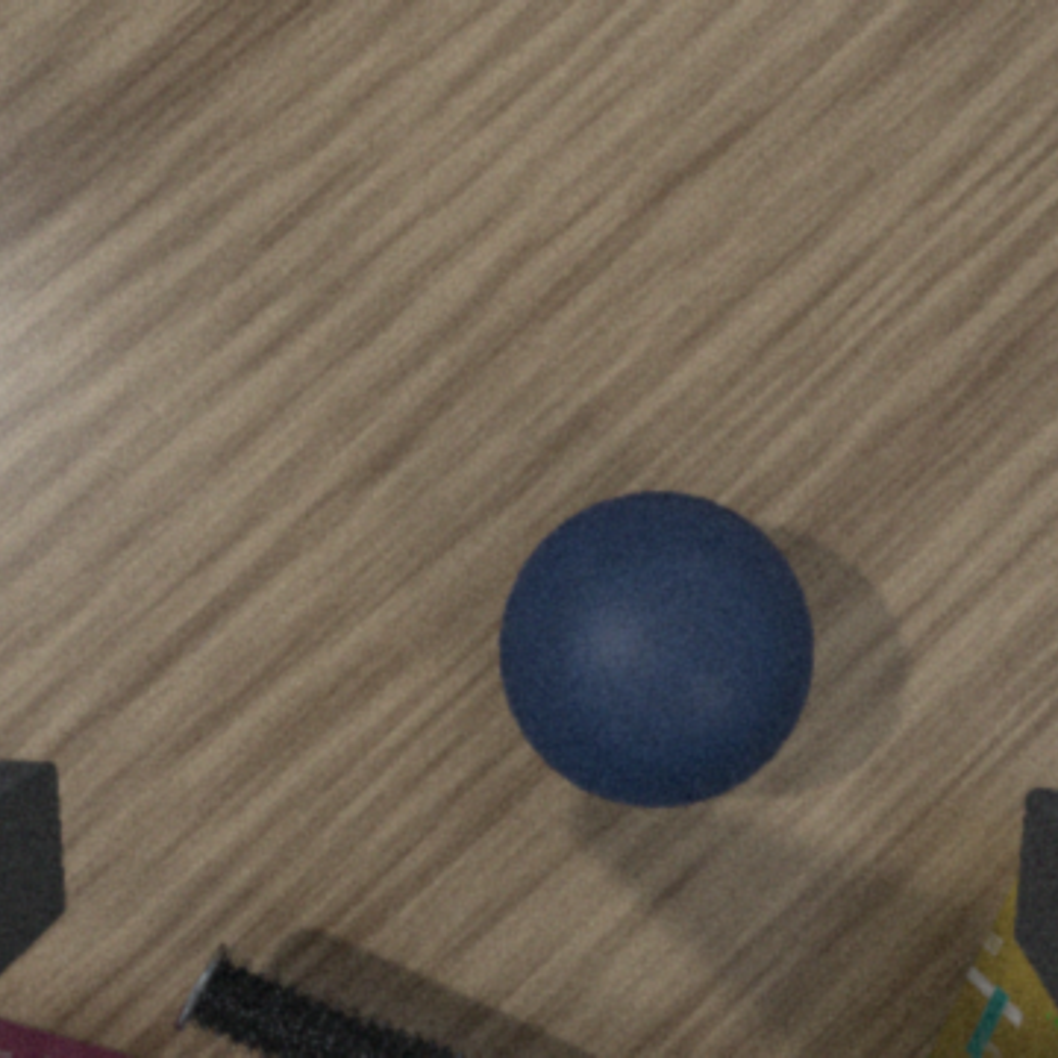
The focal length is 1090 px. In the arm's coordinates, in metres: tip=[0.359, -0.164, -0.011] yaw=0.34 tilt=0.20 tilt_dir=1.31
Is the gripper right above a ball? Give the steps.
Ball: at (656, 650)
Where the gripper would land: (534, 739)
Gap right in the image ≈ 0.017 m
Gap up in the image ≈ 0.016 m
Image right, in the arm's axes = (cos(yaw), sin(yaw)) = (cos(0.34), sin(0.34)) = (0.943, 0.333)
Image up, in the arm's axes = (-sin(yaw), cos(yaw)) = (-0.333, 0.943)
Move = gap right · image right + gap up · image up = 0.017 · (0.943, 0.333) + 0.016 · (-0.333, 0.943) = (0.011, 0.021) m
New position = tip + move = (0.359, -0.164) + (0.011, 0.021) = (0.370, -0.143) m
Length of the move = √(0.011² + 0.021²) = 0.024 m
Lined up (within 0.02 m)? 0.024 ≥ 0.02, so no
